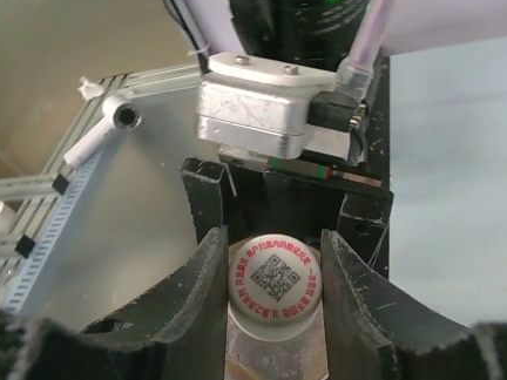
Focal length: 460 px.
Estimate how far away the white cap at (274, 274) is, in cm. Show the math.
Actual size ≈ 3.1 cm
Edge pixels: (274, 235), (274, 340)
Size in the image = 340 − 235 = 105 px
Depth = focal length × actual size ÷ size in the image = 460 × 3.1 ÷ 105 = 13.6 cm
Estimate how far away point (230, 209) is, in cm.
24.4
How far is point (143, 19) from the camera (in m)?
0.835
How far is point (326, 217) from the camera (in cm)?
23.7
